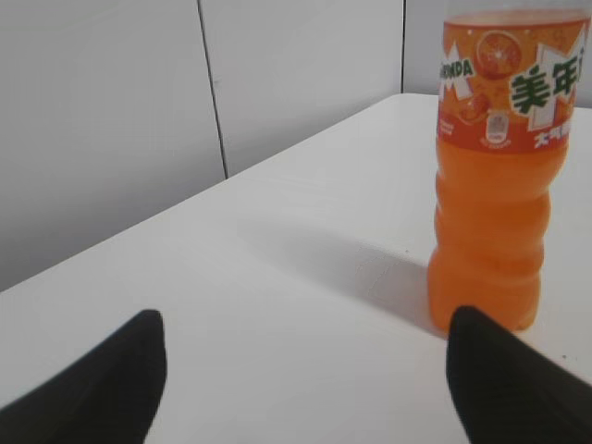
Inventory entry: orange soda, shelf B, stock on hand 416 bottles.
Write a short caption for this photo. Orange soda bottle on a white table
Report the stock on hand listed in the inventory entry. The stock on hand is 416 bottles.
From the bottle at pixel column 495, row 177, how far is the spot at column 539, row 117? 3.1 centimeters
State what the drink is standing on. The bottle of orange drink is standing on a white surface.
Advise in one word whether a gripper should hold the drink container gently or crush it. Gently
